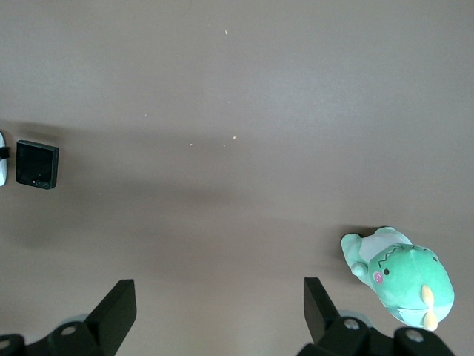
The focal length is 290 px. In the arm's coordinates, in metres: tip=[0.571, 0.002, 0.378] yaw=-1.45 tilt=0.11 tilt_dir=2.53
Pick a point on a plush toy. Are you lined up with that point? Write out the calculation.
Plush toy: pixel (405, 274)
Spot straight below the gripper: (245, 171)
Error right in the picture ≈ 0.220 m
Error up in the picture ≈ -0.112 m
Picture right, in the arm's axes = (cos(yaw), sin(yaw)) = (cos(-1.45), sin(-1.45)) = (0.121, -0.993)
Picture up, in the arm's axes = (-sin(yaw), cos(yaw)) = (0.993, 0.121)
Move = error right * picture right + error up * picture up = 0.220 * (0.121, -0.993) + (-0.112) * (0.993, 0.121) = (-0.085, -0.232) m
Goal = tip + move = (0.571, 0.002) + (-0.085, -0.232) = (0.486, -0.230) m
Distance to move = sqrt((-0.085)^2 + (-0.232)^2) = 0.247 m
Lined up (within 0.02 m)? 0.247 >= 0.02, so no
